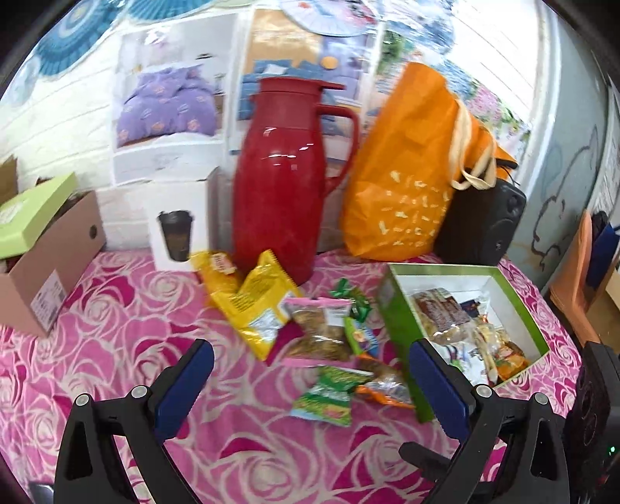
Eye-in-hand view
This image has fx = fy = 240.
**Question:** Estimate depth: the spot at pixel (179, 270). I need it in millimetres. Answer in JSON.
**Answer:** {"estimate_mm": 328}

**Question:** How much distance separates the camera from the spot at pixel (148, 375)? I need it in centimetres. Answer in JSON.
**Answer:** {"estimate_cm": 19.8}

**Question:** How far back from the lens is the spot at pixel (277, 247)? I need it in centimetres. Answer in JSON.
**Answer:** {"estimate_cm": 31.9}

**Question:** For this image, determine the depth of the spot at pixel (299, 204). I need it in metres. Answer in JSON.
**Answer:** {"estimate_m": 0.297}

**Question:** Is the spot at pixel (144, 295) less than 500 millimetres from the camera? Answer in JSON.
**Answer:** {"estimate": true}

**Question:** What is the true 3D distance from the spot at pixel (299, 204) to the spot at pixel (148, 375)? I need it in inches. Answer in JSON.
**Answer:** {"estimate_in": 10.8}

